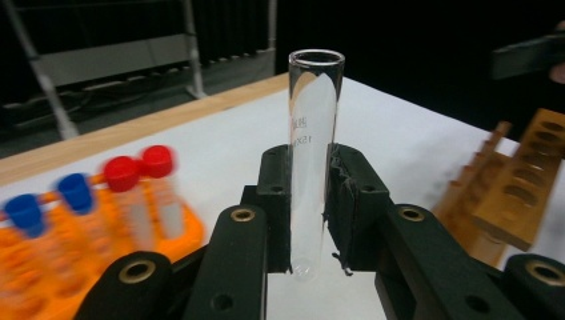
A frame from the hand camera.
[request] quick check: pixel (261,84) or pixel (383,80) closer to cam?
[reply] Pixel (261,84).
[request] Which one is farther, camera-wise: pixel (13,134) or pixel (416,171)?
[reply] Pixel (13,134).
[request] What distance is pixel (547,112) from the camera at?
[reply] 324 millimetres.
